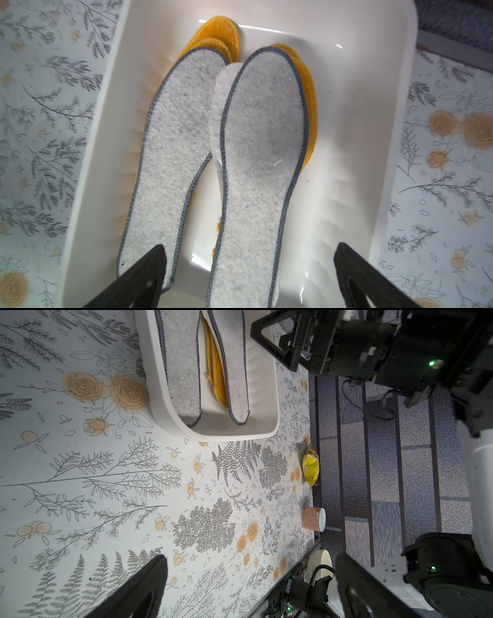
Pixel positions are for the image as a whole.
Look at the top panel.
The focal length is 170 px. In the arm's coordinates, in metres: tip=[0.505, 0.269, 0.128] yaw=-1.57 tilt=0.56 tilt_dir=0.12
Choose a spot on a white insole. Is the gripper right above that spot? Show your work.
White insole: pixel (219, 106)
Spot straight below the gripper: (255, 219)
Error right in the image ≈ -0.038 m
Error up in the image ≈ 0.104 m
Image right, in the arm's axes = (cos(yaw), sin(yaw)) = (cos(-1.57), sin(-1.57)) = (0.001, -1.000)
Image up, in the arm's axes = (-sin(yaw), cos(yaw)) = (1.000, 0.001)
Move = error right × image right + error up × image up = -0.038 × (0.001, -1.000) + 0.104 × (1.000, 0.001) = (0.104, 0.038) m
Target = tip + move = (0.505, 0.269) + (0.104, 0.038) = (0.609, 0.307) m
Length of the move = √(0.104² + 0.038²) = 0.111 m
Lined up (within 0.02 m)? 0.111 ≥ 0.02, so no
